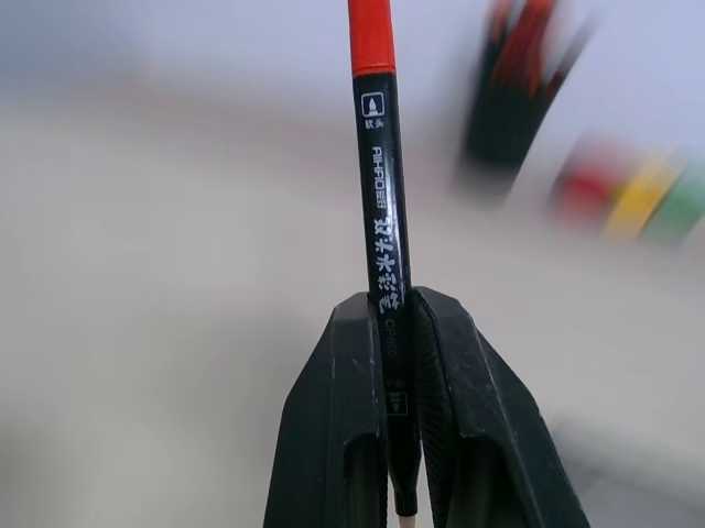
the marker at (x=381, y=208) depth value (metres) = 0.092
